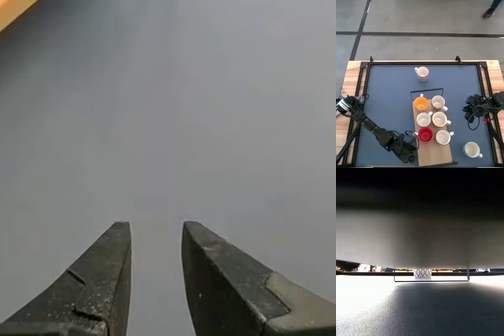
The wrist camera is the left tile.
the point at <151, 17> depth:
21.3 centimetres
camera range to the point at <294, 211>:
18.6 centimetres
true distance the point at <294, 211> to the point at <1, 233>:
14.2 centimetres
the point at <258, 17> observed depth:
20.8 centimetres
